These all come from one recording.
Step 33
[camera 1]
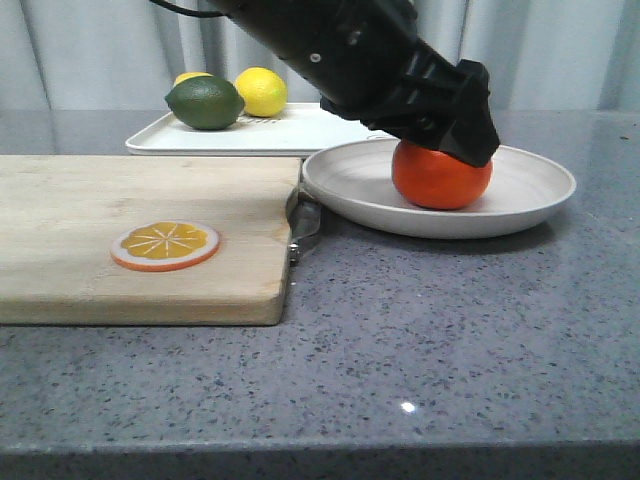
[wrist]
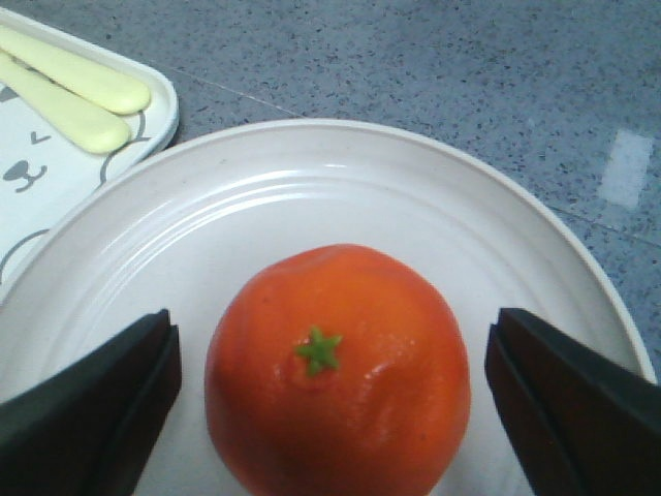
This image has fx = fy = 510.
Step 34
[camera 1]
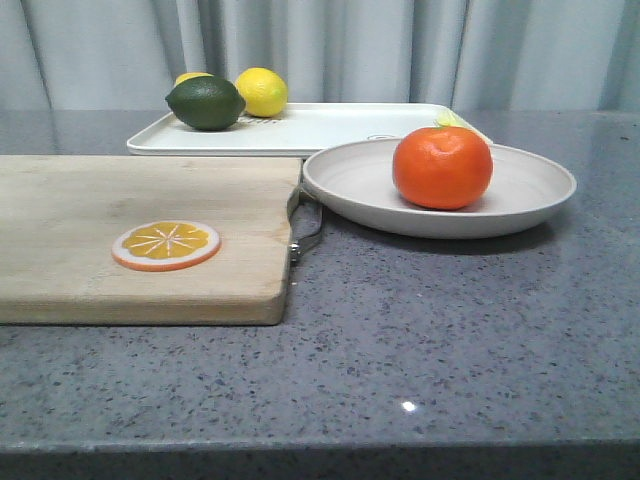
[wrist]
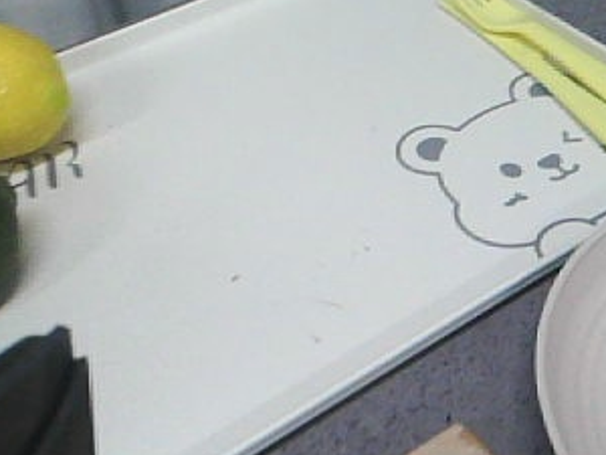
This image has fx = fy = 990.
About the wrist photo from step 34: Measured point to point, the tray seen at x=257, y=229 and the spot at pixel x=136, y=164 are 7.6 cm apart.
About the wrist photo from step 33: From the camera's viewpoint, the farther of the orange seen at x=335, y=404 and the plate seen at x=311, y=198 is the plate.
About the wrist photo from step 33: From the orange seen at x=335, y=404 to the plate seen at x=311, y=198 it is 10.5 cm.
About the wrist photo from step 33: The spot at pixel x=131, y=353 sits 8.6 cm from the camera.
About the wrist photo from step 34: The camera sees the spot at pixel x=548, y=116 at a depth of 45.3 cm.
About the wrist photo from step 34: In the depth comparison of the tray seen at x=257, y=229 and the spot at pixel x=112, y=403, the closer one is the spot at pixel x=112, y=403.
